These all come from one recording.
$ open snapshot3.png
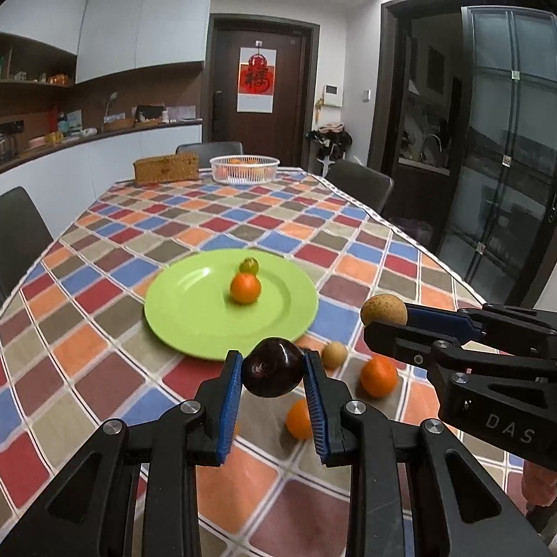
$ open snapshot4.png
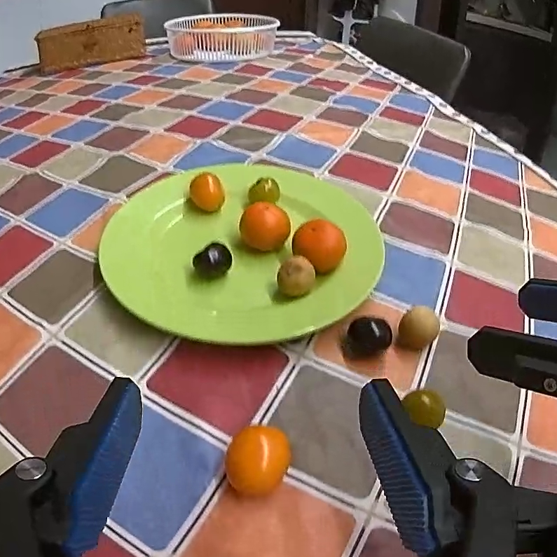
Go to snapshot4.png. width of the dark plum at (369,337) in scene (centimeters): 3
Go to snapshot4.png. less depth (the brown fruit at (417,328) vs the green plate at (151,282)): brown fruit
